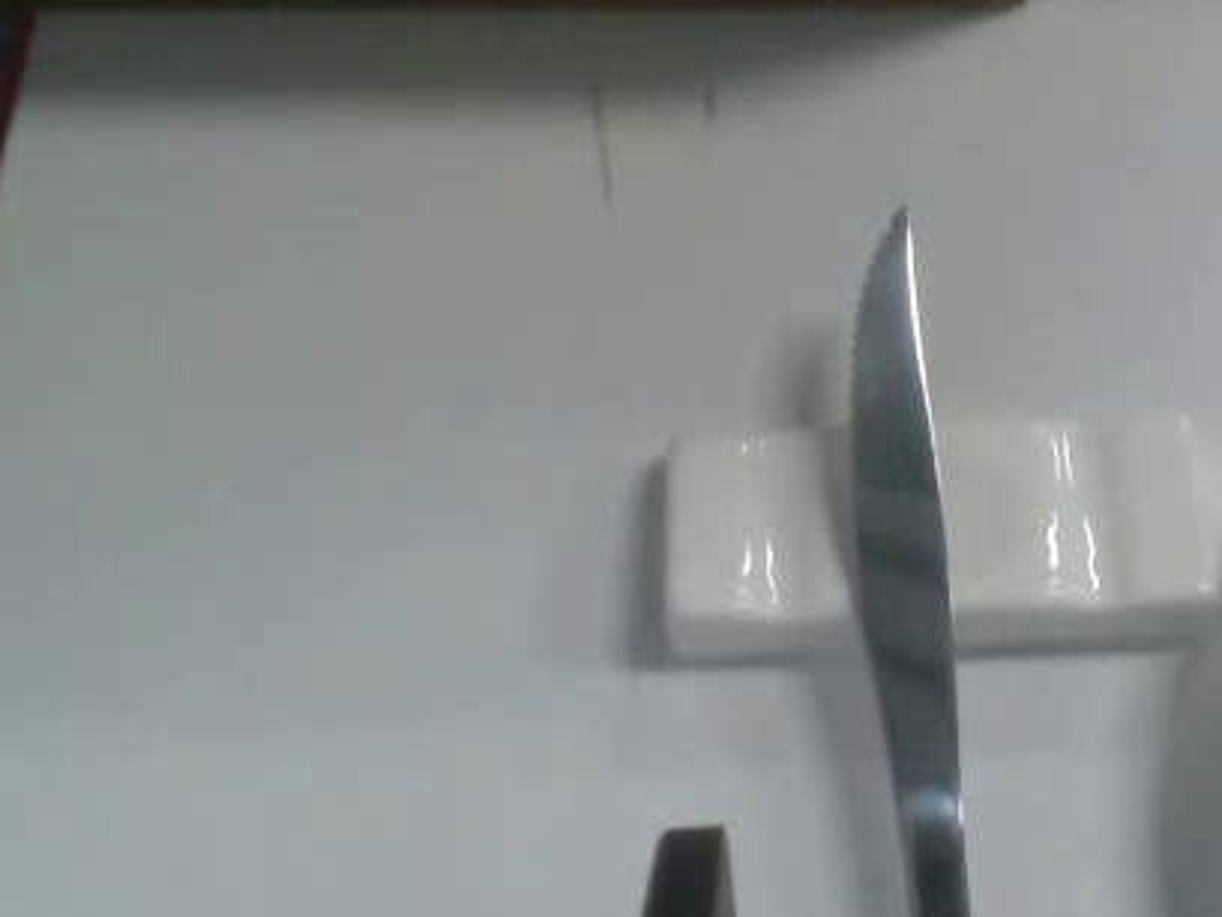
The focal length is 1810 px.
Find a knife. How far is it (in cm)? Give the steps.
Pixel: (894, 439)
Opposite edges: (877, 686), (954, 679)
Size in pixels = √((954 − 877)² + (686 − 679)²) = 77 px
Actual size ≈ 1.4 cm
Depth = focal length × actual size / size in pixels = 1810 × 1.4 / 77 = 32.9 cm
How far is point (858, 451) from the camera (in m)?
0.34
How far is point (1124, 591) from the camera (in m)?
0.34
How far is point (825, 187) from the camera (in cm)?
38.2
